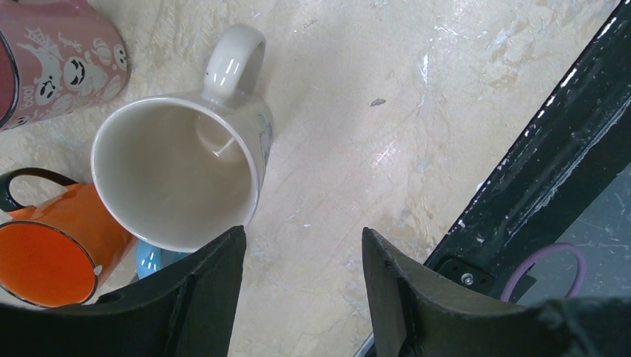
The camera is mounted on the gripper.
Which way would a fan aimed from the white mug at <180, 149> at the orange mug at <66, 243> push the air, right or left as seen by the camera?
left
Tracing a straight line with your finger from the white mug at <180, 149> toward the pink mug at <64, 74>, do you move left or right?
left
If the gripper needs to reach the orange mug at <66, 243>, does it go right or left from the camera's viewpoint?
left
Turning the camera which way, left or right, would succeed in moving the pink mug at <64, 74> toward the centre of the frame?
left
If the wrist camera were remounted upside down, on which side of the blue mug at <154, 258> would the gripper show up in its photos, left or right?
left
